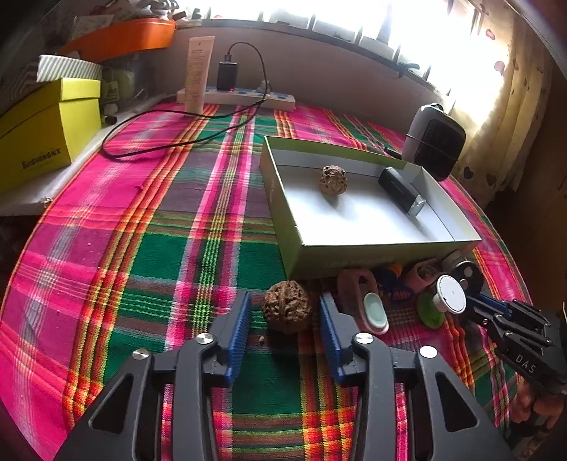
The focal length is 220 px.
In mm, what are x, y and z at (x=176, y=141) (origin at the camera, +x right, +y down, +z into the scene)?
(-137, -127, 235)

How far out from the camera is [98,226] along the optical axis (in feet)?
0.441

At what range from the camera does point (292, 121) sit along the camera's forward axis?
35.3cm

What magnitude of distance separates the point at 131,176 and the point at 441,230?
37.1 centimetres

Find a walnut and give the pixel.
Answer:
(332, 180)

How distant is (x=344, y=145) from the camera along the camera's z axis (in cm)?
32.8

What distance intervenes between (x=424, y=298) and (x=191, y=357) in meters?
0.171

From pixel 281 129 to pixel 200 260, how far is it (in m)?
0.262

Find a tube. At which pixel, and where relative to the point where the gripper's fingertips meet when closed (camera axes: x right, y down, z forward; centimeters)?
[198,75], offset (-13.5, -30.0, 12.5)

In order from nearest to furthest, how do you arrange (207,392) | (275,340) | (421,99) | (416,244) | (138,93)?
(207,392), (275,340), (416,244), (138,93), (421,99)

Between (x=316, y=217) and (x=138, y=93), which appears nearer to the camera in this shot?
(x=316, y=217)

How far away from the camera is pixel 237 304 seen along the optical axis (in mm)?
107

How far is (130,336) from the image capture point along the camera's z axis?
95mm

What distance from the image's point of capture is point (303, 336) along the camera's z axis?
121 mm

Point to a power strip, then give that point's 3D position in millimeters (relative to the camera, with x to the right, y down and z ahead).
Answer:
[237,98], at (-93, -291, 370)

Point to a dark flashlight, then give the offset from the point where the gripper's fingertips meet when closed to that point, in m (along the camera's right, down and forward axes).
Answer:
(400,192), offset (0.139, -0.093, 0.097)

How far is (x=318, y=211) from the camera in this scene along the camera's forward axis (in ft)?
0.637

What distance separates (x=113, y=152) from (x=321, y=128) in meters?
0.345

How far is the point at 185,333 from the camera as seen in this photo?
107 mm

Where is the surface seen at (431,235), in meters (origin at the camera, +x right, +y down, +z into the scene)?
(0.175, -0.006, 0.215)

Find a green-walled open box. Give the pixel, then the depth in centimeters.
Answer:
[298, 227], 12.2 centimeters

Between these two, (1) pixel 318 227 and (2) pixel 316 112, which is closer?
(1) pixel 318 227
